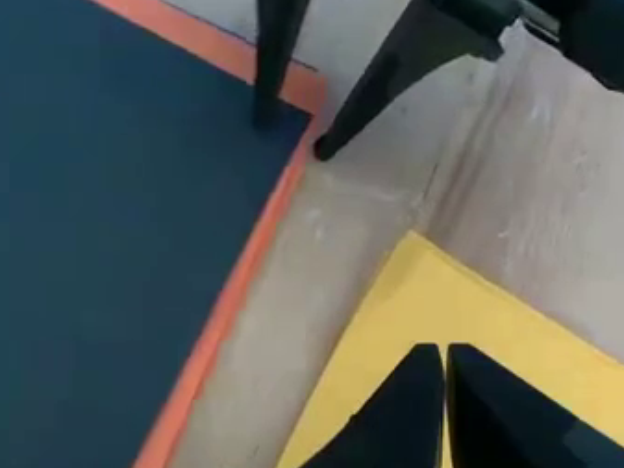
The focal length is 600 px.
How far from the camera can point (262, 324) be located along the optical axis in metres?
0.210

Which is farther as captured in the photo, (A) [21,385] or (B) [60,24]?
(B) [60,24]

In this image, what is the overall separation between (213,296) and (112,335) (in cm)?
3.5

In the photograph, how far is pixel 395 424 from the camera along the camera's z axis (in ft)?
0.228

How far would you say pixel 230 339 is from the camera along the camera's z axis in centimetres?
20.5

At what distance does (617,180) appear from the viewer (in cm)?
27.1

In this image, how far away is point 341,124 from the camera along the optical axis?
224mm

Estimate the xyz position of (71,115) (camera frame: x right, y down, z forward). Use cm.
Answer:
(-8.4, -4.1, 22.2)

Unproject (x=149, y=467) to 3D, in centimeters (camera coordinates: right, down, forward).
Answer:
(-4.9, 7.1, 18.4)

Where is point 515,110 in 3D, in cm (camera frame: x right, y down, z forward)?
(9.4, -5.7, 27.2)

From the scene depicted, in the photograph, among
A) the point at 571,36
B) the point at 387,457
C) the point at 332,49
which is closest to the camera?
the point at 387,457

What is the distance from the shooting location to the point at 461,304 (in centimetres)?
22.7

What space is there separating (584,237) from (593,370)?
5.9 centimetres

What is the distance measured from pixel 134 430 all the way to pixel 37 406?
0.029m

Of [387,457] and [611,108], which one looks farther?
[611,108]

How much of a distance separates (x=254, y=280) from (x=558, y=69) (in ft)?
0.611

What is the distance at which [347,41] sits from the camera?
264 millimetres

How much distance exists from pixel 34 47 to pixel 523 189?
0.200m

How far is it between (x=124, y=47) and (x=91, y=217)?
0.231ft

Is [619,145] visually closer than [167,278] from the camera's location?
No

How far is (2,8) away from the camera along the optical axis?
0.760 feet

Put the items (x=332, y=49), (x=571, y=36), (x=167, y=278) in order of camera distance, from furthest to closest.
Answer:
(x=332, y=49) > (x=167, y=278) > (x=571, y=36)

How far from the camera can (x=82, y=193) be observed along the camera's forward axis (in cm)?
21.3
